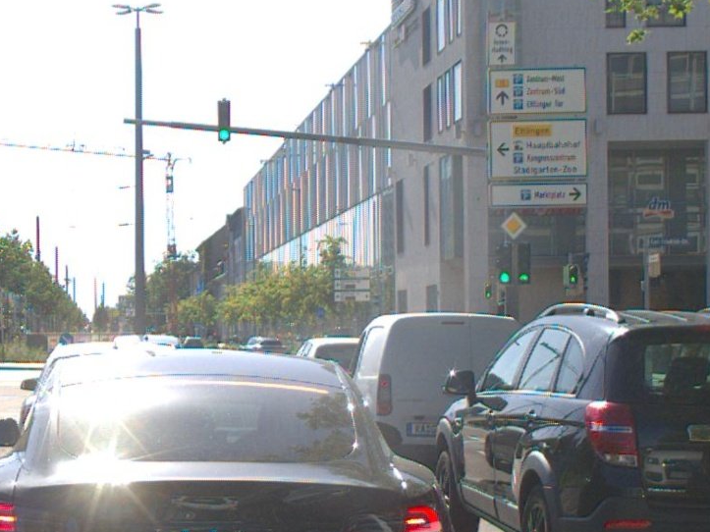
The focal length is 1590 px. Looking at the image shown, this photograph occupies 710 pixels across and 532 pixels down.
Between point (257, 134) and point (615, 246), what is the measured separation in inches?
1643

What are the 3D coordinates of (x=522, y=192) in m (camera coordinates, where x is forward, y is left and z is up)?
(33.81, -3.47, 1.45)

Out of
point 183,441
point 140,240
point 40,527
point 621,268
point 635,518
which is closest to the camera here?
point 40,527

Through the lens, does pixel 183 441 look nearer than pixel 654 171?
Yes

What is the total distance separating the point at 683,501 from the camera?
8579mm

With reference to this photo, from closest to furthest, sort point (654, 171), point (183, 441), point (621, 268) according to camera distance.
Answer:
point (183, 441) → point (654, 171) → point (621, 268)

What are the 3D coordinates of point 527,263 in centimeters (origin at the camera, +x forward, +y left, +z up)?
(7271, -771, 8)

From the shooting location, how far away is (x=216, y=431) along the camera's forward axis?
8181 millimetres

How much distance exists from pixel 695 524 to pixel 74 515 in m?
4.33

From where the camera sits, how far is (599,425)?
28.7 feet

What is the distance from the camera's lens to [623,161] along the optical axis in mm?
72808

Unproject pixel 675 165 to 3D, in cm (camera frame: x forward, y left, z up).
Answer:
(7301, -1415, 422)

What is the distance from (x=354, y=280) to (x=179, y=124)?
47.1 m

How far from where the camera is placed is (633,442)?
8695 millimetres

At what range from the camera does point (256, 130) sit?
33.3m

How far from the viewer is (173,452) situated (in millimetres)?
8110

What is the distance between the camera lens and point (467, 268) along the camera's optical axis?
68837 millimetres

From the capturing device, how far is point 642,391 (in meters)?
8.81

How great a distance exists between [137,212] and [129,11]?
8380mm

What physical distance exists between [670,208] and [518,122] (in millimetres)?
37162

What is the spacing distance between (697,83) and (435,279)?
1455 centimetres

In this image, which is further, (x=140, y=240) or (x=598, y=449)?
(x=140, y=240)

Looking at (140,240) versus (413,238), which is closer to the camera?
(140,240)
